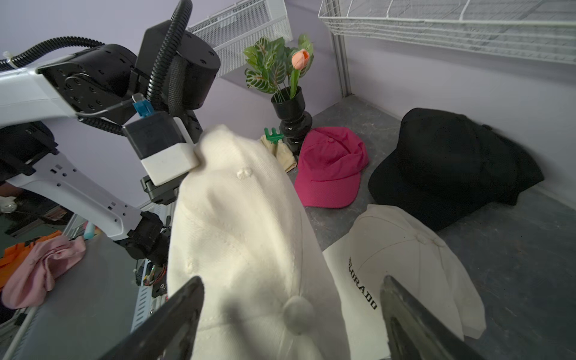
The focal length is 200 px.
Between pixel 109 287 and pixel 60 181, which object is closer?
pixel 60 181

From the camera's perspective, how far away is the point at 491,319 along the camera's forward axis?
279mm

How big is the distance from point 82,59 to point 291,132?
457 millimetres

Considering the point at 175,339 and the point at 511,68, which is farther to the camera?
the point at 511,68

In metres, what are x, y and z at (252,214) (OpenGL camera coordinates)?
(-0.021, -0.021, -0.115)

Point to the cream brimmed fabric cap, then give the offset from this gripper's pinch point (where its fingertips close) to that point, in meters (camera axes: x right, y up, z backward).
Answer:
[249, 218], offset (-0.023, 0.028, -0.019)

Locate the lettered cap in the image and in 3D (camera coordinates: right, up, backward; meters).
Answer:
(415, 259), at (0.161, -0.101, -0.259)

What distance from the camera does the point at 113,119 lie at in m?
0.21

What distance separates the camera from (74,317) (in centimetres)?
53.8

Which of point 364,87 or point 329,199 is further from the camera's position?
point 364,87

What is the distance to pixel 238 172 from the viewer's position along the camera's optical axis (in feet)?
0.43

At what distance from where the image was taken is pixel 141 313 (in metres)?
0.48

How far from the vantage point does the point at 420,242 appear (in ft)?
0.90

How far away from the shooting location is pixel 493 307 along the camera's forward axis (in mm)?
286

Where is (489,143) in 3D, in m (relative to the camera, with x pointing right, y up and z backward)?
(0.331, 0.049, -0.333)

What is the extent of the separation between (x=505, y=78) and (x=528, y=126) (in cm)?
8.8

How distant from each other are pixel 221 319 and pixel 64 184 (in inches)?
18.37

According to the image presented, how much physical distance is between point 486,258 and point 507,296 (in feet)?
0.17

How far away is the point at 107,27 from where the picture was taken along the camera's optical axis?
51.2 centimetres
